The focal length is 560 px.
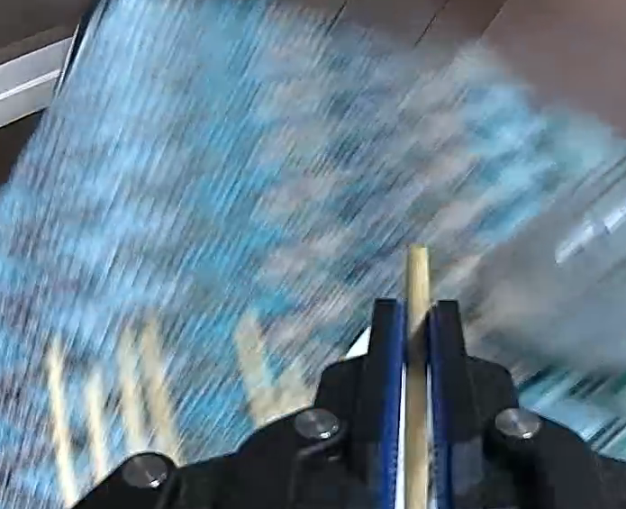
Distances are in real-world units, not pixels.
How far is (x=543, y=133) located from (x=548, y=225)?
0.20 meters

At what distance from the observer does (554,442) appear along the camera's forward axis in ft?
0.24

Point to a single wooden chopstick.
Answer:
[415, 429]

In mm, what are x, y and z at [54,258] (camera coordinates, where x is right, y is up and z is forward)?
(-136, -6, 268)

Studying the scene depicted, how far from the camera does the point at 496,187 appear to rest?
39.3 cm

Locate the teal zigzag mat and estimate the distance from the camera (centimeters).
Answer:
(210,139), 33.2 centimeters

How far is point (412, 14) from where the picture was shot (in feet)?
2.58

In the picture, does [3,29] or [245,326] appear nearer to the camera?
[245,326]

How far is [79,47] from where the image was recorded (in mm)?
369

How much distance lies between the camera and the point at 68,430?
0.766ft

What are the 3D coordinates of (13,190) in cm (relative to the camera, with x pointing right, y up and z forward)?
(-17.0, 2.9, 27.7)

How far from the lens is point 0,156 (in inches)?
15.54

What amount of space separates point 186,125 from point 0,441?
0.21 m

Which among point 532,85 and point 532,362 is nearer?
point 532,362

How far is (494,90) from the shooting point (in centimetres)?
44.2

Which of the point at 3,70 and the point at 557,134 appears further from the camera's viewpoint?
the point at 557,134

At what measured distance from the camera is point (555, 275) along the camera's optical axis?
27.3 centimetres

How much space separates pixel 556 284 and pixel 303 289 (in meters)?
0.14

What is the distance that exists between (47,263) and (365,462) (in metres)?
0.24
